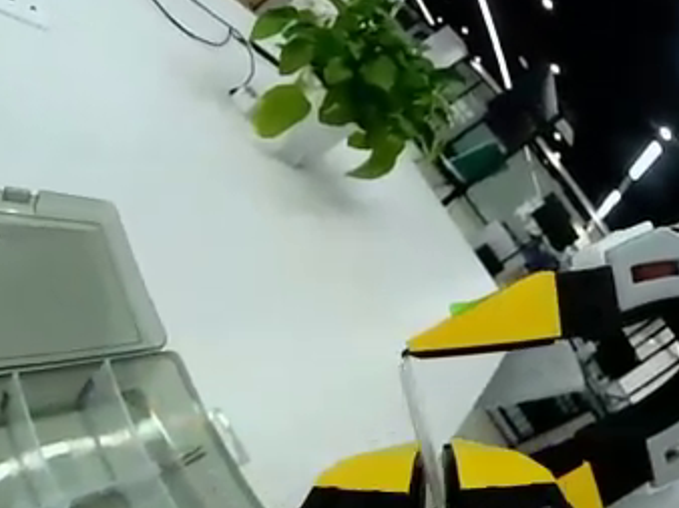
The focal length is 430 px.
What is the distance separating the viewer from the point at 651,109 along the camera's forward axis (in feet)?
10.301

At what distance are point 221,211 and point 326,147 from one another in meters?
0.285

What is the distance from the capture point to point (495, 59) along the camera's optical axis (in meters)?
4.920

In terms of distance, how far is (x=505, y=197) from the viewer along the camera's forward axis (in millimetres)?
5140

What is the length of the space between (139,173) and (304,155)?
13.61 inches

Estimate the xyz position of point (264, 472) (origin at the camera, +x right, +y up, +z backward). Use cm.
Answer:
(-6.1, -15.6, -27.5)

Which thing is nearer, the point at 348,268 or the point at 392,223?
the point at 348,268

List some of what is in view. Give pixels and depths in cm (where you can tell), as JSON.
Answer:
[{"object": "thin clear divider", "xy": [416, 400]}, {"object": "table", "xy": [282, 237], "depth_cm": 51.7}]

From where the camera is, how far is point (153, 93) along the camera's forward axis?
0.453 m

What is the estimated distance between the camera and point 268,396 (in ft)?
1.093

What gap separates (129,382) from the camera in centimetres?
22.0

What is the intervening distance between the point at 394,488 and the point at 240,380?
260 mm

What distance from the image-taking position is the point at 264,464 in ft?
0.919

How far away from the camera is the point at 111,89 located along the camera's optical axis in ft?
1.262

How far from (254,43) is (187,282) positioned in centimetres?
76.5

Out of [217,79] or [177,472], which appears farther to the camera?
[217,79]

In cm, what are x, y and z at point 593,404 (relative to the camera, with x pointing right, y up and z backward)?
(165.9, -103.7, -233.4)

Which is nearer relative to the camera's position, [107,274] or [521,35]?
[107,274]
